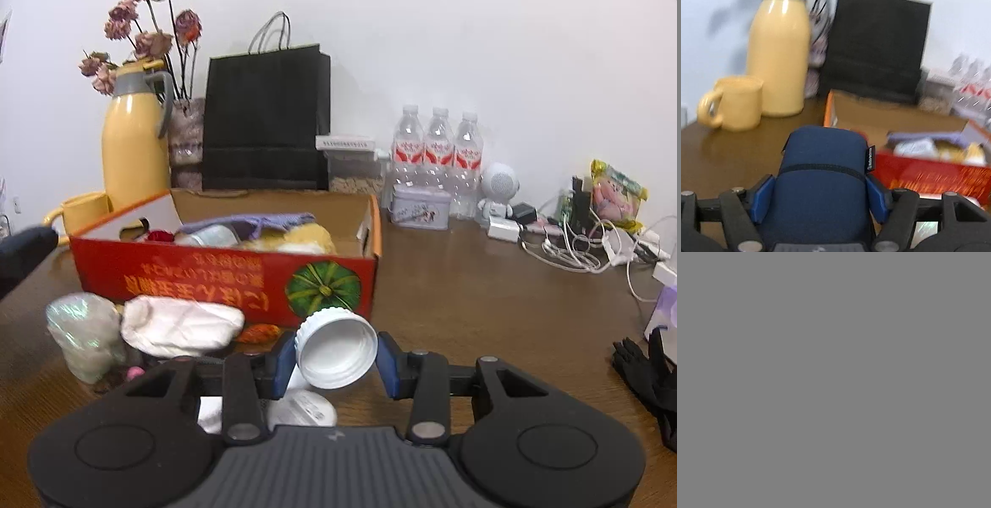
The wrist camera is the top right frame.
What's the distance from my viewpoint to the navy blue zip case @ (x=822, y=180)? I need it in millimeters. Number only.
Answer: 128
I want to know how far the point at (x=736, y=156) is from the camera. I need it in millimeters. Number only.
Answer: 320
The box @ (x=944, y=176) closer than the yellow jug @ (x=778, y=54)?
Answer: Yes.
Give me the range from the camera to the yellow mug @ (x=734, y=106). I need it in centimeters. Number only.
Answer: 37.8
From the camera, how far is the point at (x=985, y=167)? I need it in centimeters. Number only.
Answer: 26.5
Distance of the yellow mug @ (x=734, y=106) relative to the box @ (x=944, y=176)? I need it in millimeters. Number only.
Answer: 347
